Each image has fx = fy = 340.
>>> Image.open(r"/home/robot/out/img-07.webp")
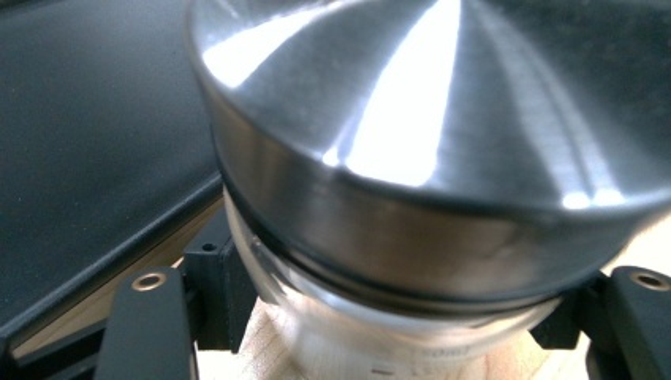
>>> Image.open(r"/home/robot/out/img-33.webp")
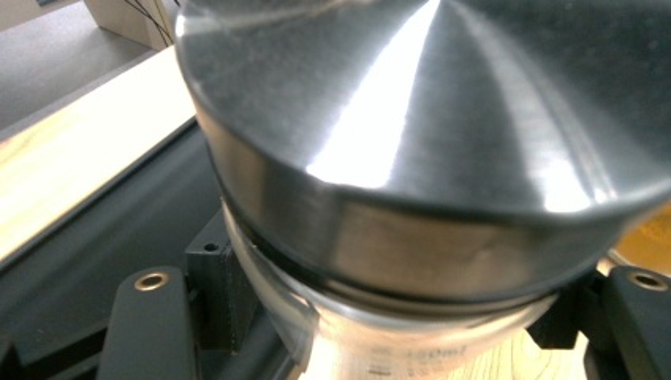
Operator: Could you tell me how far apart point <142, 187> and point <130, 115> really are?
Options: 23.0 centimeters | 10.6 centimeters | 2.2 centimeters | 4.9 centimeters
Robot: 10.6 centimeters
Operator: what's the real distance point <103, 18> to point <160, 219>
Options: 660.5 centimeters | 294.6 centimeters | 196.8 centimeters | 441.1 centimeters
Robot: 196.8 centimeters
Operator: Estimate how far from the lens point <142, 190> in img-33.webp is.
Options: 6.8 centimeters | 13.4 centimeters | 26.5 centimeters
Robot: 26.5 centimeters
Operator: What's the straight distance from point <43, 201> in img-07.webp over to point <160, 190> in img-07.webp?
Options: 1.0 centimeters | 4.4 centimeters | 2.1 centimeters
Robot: 4.4 centimeters
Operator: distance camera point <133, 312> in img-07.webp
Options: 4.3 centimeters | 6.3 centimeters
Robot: 6.3 centimeters
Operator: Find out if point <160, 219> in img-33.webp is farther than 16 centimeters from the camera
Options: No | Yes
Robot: Yes
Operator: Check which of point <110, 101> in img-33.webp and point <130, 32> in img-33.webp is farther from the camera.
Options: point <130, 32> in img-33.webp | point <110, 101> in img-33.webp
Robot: point <130, 32> in img-33.webp
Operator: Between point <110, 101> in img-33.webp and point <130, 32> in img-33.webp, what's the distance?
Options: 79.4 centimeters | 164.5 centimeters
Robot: 164.5 centimeters
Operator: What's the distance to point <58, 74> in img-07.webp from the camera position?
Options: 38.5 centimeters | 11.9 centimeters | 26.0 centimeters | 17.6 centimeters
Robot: 17.6 centimeters
